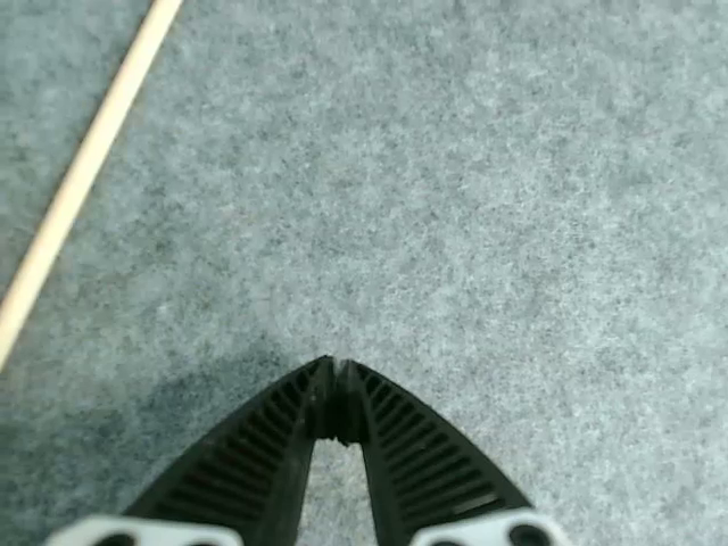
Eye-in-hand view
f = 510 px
[request] Answer this for the image: the point at (372, 118) closer to the camera than the point at (27, 379)? (Y/N)
[reply] N
[request] Answer this for the image: the point at (454, 40) closer to the camera than the point at (263, 471)? (Y/N)
[reply] N
[request] Range to the point at (600, 253)? Answer in a sentence.
[reply] That's 16.6cm.
